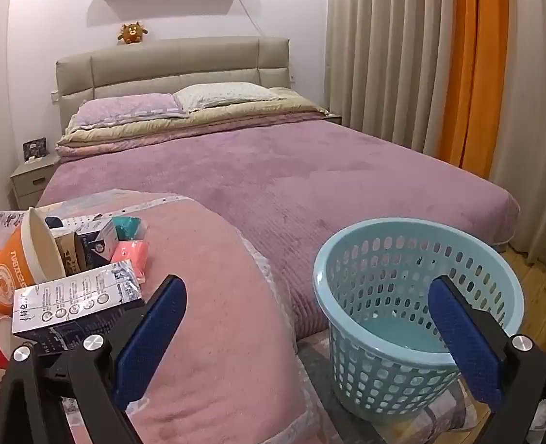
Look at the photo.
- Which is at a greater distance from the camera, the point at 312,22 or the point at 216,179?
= point at 312,22
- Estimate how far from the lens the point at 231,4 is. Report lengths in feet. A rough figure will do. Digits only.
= 6
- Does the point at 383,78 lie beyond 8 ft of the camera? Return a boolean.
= false
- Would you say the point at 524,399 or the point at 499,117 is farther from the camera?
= point at 499,117
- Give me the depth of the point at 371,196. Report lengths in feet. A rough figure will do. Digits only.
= 3
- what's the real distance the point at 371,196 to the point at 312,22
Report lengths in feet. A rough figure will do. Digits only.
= 7
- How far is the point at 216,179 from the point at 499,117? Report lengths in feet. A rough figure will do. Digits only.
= 5
